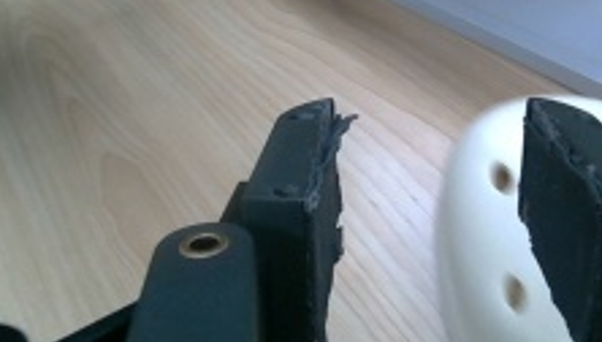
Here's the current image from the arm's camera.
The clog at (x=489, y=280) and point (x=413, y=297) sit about 7.5cm from each other.
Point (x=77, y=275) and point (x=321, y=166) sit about 23.2cm from each other.
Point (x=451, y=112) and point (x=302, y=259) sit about 20.9cm from each other.
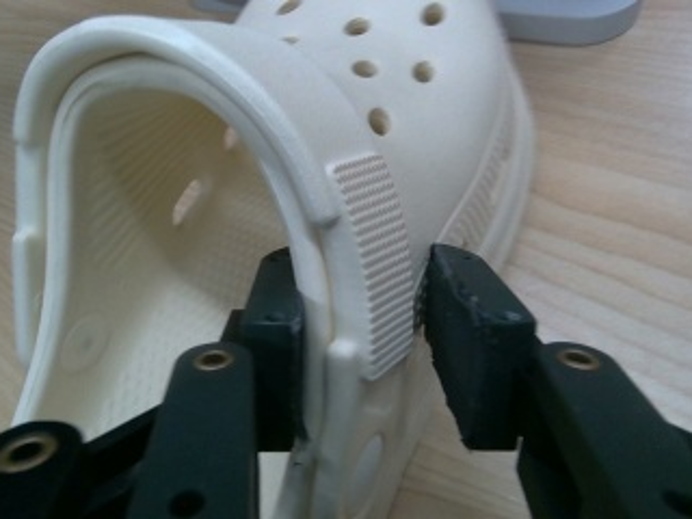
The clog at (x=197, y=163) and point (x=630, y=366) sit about 14.7cm from each other.
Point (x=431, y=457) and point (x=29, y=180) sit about 12.4cm from each other.
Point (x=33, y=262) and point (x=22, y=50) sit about 26.9cm from each other.
